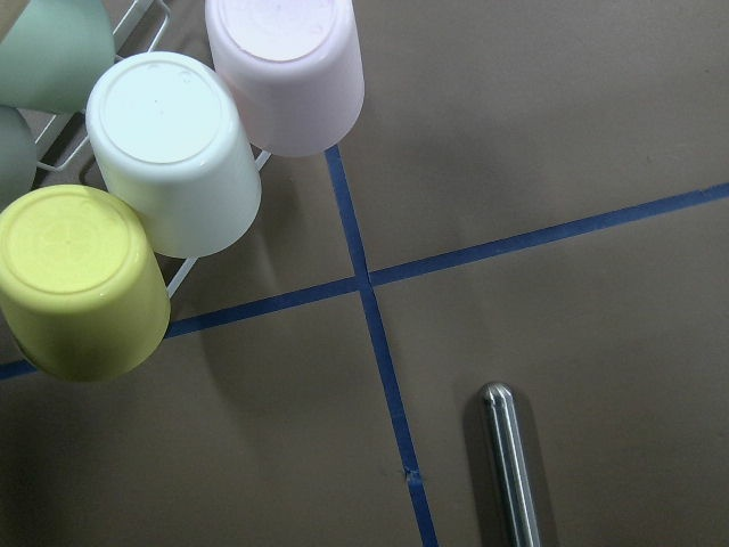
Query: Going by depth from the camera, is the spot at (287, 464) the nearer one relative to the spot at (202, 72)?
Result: no
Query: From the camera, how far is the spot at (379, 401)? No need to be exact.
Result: The spot at (379, 401) sits about 35 centimetres away.
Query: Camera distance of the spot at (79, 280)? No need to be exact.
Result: About 20 centimetres.
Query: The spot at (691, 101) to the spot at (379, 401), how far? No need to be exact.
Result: ~29 centimetres
